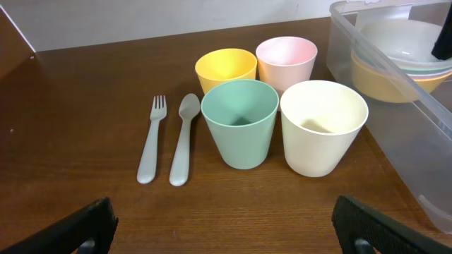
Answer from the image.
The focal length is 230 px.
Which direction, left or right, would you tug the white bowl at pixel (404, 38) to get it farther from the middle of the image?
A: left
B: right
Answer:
B
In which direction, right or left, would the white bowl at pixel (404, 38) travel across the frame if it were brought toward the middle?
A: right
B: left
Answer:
B
